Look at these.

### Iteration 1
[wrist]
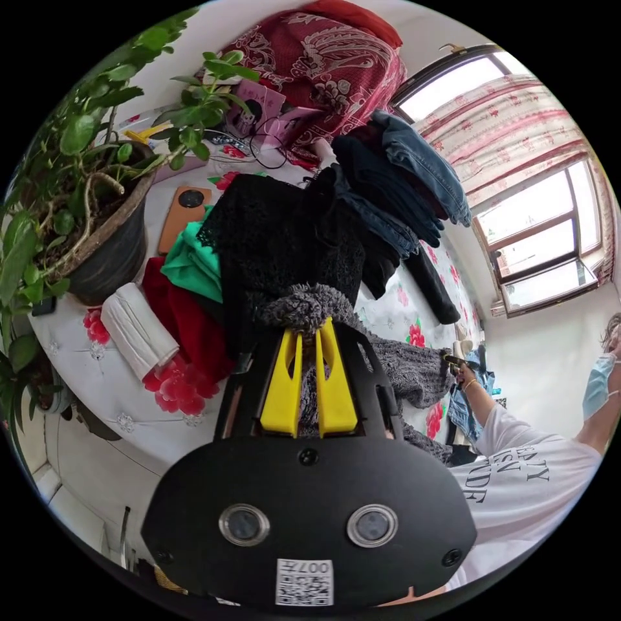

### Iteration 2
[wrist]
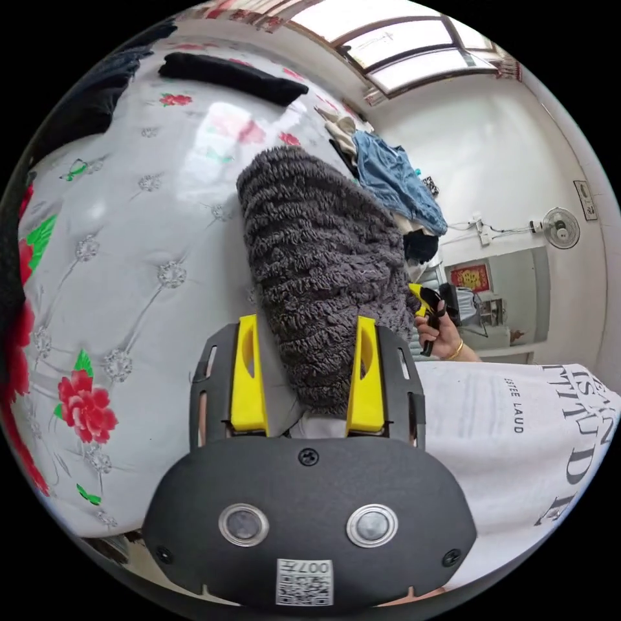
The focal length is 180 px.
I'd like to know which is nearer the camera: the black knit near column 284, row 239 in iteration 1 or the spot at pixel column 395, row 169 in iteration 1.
black knit near column 284, row 239 in iteration 1
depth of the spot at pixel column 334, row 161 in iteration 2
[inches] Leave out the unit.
17.8
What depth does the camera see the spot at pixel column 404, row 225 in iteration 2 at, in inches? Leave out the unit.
22.1
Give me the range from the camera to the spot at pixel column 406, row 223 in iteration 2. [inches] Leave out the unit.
22.0
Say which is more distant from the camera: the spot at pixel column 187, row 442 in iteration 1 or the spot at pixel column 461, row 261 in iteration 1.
spot at pixel column 461, row 261 in iteration 1
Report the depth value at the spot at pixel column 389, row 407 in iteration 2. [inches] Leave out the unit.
2.6
